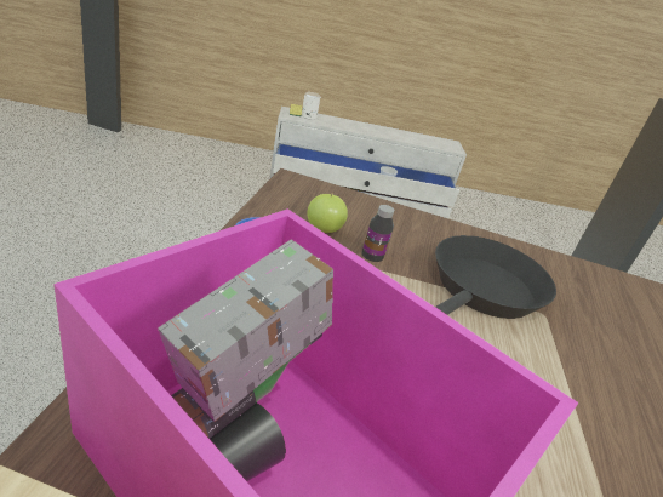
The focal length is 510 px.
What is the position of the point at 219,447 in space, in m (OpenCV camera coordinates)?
(-0.116, 0.207, 0.522)

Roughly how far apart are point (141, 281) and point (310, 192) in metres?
0.732

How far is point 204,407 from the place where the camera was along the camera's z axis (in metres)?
0.494

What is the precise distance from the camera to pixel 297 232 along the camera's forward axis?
2.139ft

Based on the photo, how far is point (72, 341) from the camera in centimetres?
47.7

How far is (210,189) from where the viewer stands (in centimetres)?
276.6

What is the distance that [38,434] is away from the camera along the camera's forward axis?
1.872 feet

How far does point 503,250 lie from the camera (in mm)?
1095

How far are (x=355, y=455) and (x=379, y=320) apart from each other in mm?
178

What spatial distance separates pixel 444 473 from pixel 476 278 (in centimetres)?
51.0

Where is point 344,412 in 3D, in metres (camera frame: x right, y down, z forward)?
(0.018, 0.222, 0.683)

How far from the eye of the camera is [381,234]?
985 mm

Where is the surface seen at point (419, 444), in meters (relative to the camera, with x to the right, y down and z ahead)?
(0.107, 0.237, 0.613)

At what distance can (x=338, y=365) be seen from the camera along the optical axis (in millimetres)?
673

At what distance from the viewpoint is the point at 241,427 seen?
543 millimetres

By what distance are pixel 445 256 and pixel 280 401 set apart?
0.525 meters

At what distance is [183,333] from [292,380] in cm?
28.8

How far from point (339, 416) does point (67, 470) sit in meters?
0.328
